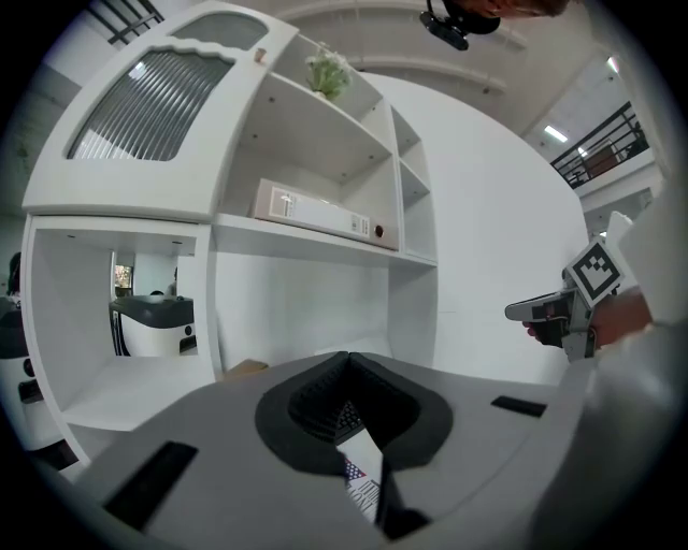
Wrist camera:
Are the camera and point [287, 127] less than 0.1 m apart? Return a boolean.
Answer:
False
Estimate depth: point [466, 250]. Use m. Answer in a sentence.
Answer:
It's roughly 0.781 m from the lens.
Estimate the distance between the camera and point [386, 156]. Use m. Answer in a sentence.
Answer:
That's 0.425 m.
